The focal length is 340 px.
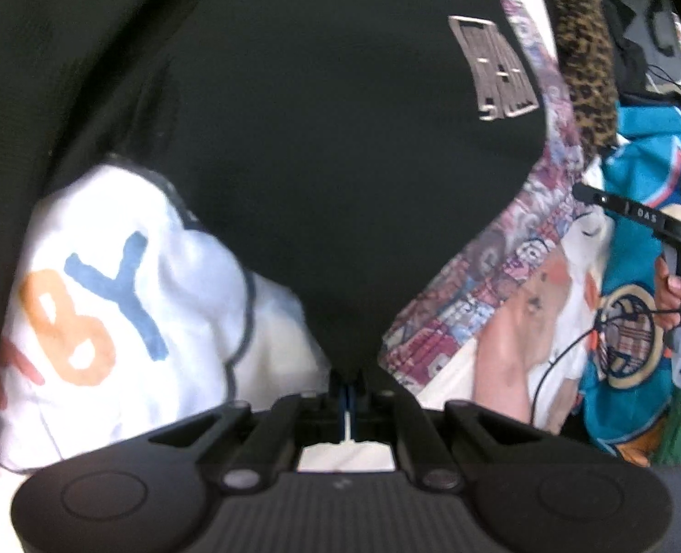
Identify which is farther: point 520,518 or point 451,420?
point 451,420

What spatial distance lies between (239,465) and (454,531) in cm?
4.6

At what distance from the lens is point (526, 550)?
0.03 metres

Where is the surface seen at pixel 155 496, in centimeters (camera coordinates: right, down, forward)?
(-3.6, 4.2, 4.8)

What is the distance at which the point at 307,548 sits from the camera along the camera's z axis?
1.58 inches

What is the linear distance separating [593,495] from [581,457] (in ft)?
0.05

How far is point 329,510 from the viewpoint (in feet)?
0.16

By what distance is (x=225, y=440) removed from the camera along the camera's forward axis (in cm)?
7.8

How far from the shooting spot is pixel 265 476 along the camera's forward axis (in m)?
0.06

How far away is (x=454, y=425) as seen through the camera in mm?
84

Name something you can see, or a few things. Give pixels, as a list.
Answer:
- black garment (300,160)

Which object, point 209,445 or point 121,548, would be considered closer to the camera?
point 121,548

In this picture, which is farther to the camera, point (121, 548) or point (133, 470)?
point (133, 470)

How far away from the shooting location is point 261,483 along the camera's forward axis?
0.192ft

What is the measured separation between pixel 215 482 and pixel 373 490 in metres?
0.03

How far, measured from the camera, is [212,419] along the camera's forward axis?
8.7cm

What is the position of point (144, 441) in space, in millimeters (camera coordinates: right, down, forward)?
(-49, 40, 66)
